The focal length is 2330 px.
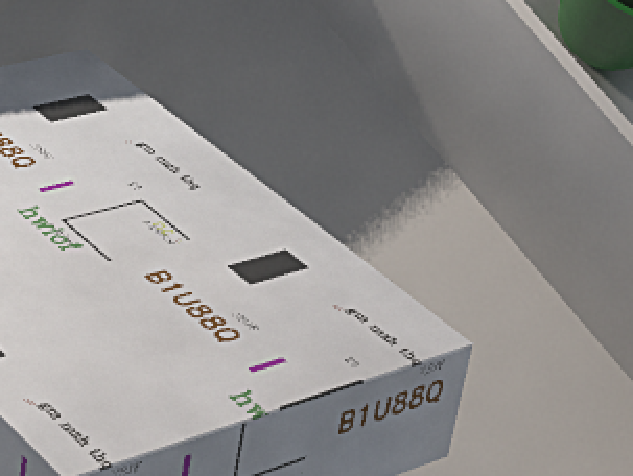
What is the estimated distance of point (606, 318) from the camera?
3.732 feet

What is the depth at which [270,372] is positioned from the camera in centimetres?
89.2

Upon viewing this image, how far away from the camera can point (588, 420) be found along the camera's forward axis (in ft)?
3.81

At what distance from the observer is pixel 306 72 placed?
1193 mm

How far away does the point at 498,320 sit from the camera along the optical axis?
116.9 cm

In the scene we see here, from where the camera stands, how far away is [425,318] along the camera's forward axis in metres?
0.94
